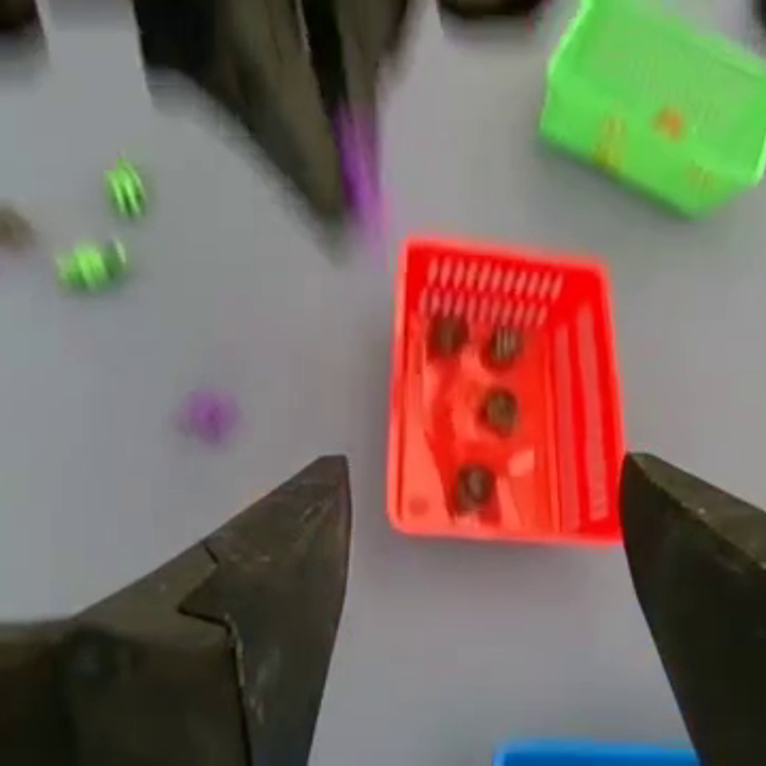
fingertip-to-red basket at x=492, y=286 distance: 28 cm.
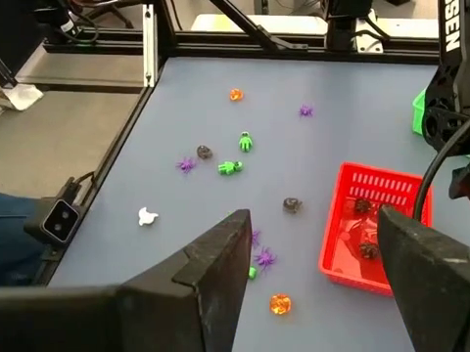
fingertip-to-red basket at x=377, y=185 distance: 33 cm.
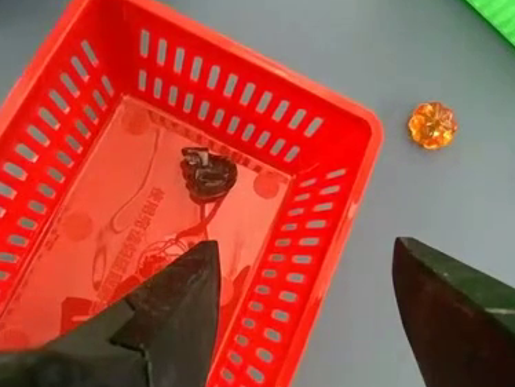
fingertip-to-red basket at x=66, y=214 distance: 12 cm.
